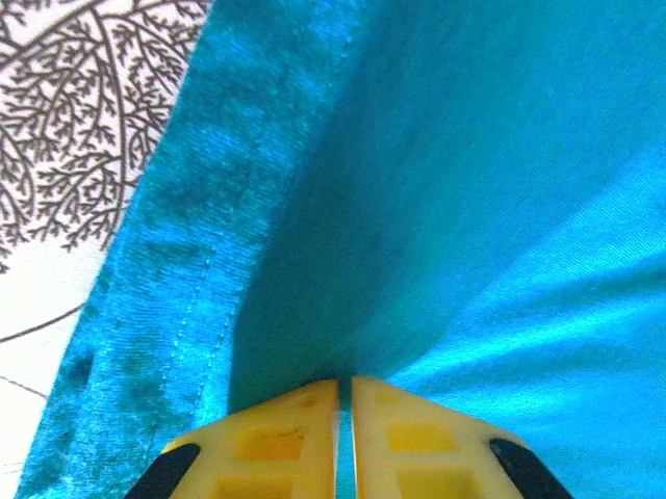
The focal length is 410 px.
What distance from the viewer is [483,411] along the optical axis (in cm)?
11.1

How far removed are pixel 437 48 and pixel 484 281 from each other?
52 millimetres

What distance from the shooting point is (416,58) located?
0.07 metres

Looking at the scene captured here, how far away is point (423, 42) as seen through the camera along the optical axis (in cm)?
7.0

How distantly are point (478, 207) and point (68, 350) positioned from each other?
8.3 cm

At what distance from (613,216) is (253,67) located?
0.09 meters

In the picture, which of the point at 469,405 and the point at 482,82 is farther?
the point at 469,405

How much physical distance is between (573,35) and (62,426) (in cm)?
12.1

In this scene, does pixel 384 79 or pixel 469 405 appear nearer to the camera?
pixel 384 79

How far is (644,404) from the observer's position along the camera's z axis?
0.432 feet

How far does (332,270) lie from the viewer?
8.3 cm

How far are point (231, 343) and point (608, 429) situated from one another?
5.05 inches

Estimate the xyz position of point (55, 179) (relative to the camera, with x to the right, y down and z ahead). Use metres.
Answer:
(-0.042, -0.011, 0.060)

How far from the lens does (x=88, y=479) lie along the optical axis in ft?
0.26

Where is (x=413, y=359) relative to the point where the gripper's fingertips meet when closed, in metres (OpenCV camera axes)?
(0.017, -0.008, 0.004)

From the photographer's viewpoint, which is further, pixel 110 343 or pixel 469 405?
pixel 469 405

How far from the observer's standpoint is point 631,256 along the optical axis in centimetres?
10.4

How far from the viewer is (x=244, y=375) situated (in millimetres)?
84

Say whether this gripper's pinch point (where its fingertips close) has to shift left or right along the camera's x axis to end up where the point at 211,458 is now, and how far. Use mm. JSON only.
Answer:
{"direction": "left", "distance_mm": 21}

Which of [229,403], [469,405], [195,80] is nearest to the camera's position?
[195,80]

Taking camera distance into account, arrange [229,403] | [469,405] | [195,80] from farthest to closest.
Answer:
[469,405], [229,403], [195,80]

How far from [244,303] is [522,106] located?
0.224 feet

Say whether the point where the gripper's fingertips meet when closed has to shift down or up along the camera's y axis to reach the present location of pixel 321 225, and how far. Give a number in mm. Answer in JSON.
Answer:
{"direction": "up", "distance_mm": 39}

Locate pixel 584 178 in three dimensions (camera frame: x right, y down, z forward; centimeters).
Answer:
(5.6, -1.6, 9.1)

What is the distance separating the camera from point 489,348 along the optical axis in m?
0.10

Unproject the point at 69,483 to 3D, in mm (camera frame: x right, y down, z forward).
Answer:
(-52, 46, 78)

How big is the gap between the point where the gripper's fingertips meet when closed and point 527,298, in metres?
0.05
